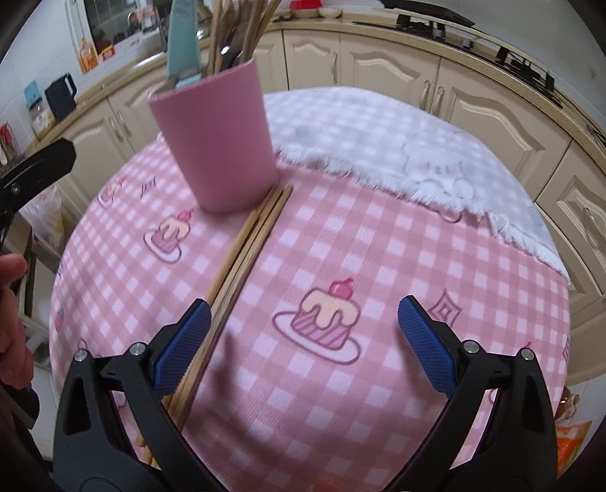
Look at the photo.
Along the viewing direction, how far away is point (417, 126)? No need to be exact. Answer in a sentence.

From the lens, point (417, 126) is about 245 millimeters away.

Kindly provide the distance between point (128, 210) and point (417, 126). No need to be exact. Answer in a sentence.

As the crow flies, point (128, 210) to point (417, 126) is 351 millimeters.

does the camera sit more than 110 millimeters from point (417, 118)

yes

Please tell me the depth of point (128, 210) as seen from the camera. No need to be exact. Answer in a sentence.

The camera depth at point (128, 210) is 201 millimeters.

farther from camera: point (397, 324) or point (402, 204)? Answer in a sentence.

As for point (397, 324) and point (402, 204), the farther away is point (402, 204).

How much is the distance from point (197, 208) to point (417, 118)? No need to be exact. Answer in a sentence.

The segment joining point (197, 208) and point (417, 118) has a length of 284 millimeters.

Which has the lower depth value, point (197, 208) or point (445, 286)? Answer in a sentence.

Checking point (197, 208) against point (445, 286), the one with less depth is point (445, 286).

